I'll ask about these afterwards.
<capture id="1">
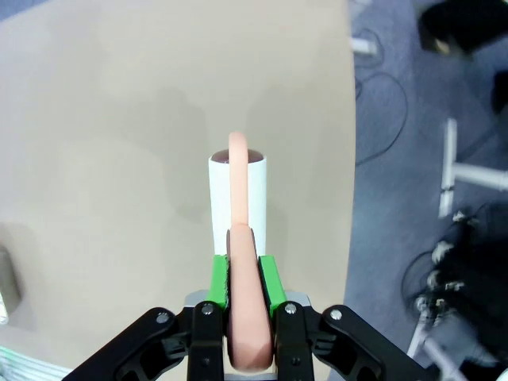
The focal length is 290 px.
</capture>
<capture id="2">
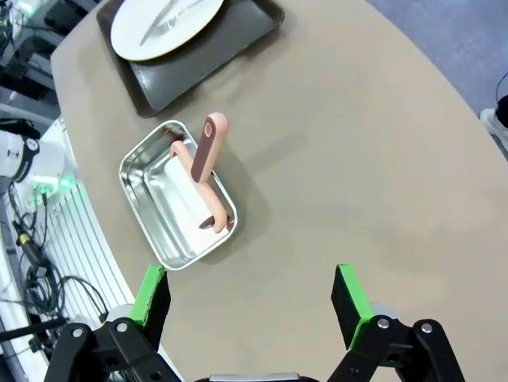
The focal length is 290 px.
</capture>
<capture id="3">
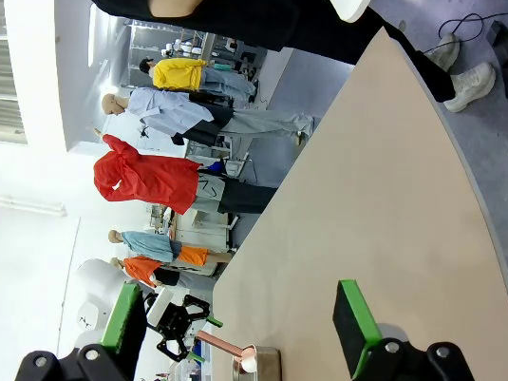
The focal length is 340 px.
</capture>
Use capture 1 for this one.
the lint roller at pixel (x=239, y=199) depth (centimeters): 17.6
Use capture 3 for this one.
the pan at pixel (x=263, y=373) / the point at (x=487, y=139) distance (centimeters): 116.5
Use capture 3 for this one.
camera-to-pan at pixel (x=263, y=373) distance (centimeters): 60.5
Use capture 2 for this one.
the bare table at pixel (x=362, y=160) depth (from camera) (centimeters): 37.1
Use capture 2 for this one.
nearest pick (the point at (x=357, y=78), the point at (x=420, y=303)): point at (x=420, y=303)
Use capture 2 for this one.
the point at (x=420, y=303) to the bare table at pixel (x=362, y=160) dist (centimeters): 20.9
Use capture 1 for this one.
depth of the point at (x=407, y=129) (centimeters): 112.1
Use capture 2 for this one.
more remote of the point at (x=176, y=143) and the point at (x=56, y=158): point at (x=56, y=158)
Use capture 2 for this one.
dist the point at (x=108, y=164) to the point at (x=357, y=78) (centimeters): 43.9
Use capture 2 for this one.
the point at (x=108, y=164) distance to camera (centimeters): 48.6
